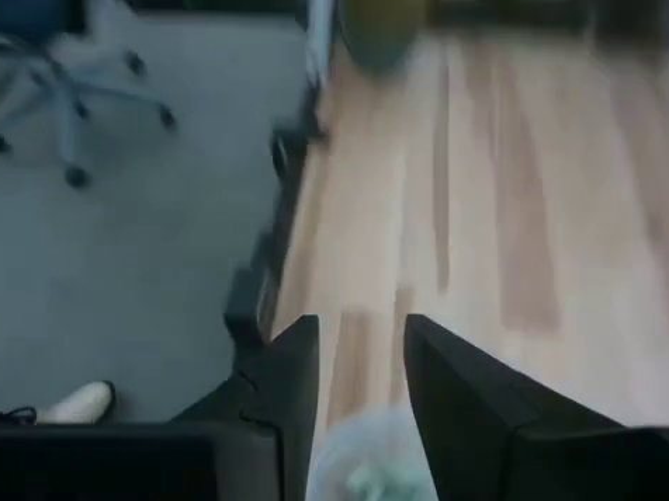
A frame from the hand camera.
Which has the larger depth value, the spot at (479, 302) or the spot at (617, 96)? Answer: spot at (617, 96)
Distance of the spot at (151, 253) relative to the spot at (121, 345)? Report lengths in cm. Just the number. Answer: 29.5
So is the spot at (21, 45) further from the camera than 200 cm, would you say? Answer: No.
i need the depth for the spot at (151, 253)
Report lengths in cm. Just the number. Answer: 136.0
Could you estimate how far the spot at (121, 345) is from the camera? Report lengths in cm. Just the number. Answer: 120.3
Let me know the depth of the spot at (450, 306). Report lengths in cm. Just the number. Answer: 38.2
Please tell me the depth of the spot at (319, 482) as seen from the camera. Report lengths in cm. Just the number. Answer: 23.8
